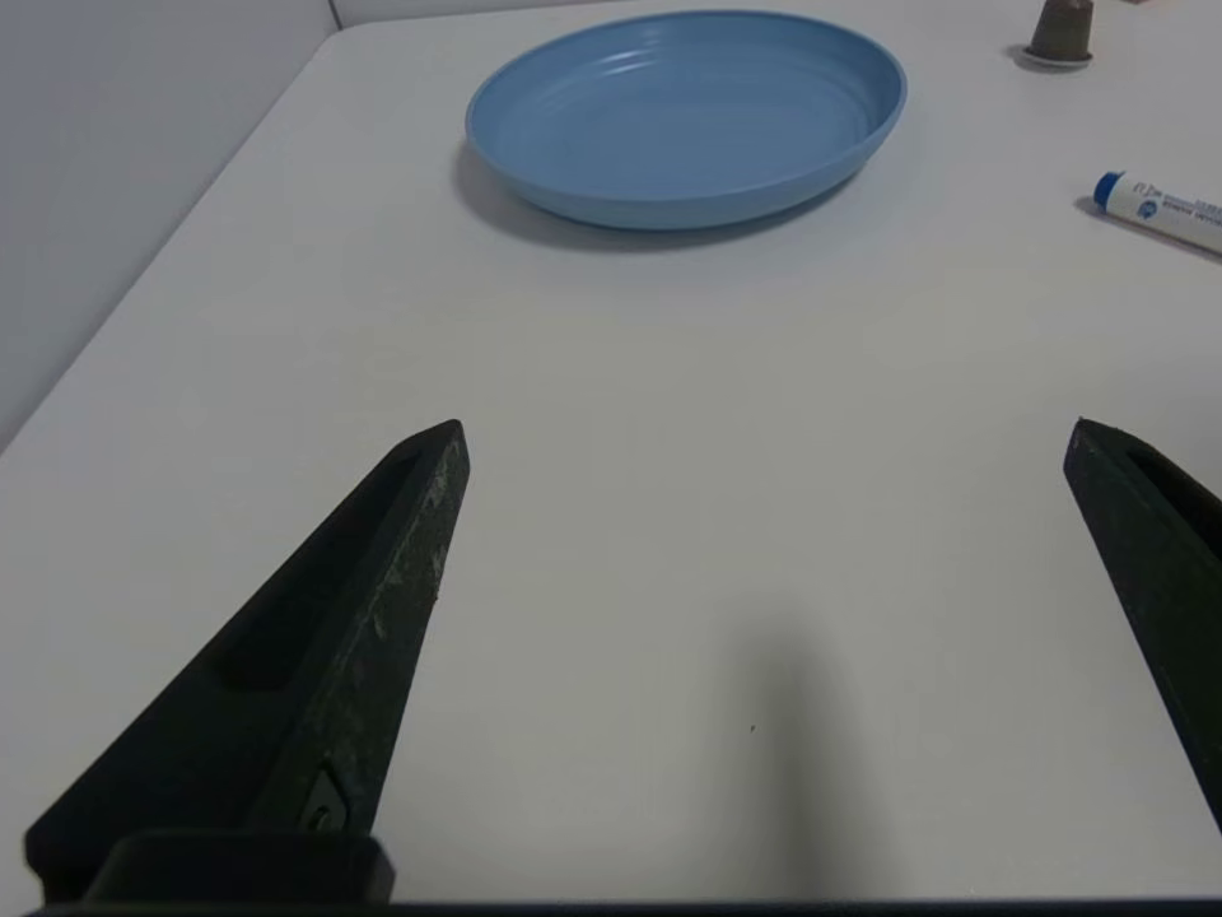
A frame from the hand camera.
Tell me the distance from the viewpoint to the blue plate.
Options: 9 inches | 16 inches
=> 16 inches
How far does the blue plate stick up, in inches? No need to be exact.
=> 1 inch.
